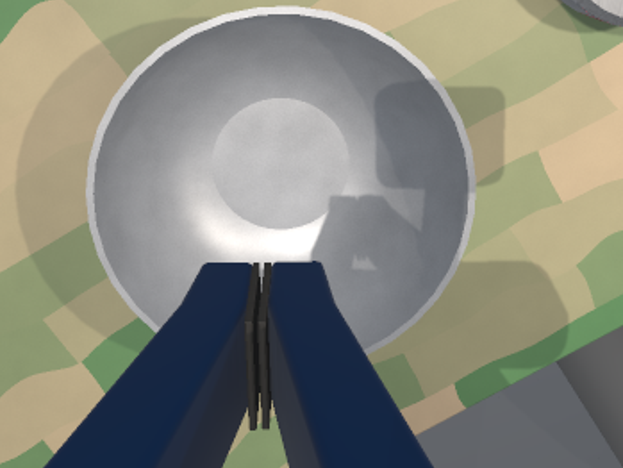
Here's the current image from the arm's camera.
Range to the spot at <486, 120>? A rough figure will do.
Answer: around 0.41 m
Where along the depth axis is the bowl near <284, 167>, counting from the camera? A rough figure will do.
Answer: around 0.40 m
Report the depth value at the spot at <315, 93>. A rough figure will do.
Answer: around 0.39 m
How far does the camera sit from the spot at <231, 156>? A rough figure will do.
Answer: around 0.40 m
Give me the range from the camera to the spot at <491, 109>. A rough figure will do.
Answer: around 0.40 m
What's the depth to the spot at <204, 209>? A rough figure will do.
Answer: around 0.41 m
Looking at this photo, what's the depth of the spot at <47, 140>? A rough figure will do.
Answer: around 0.40 m
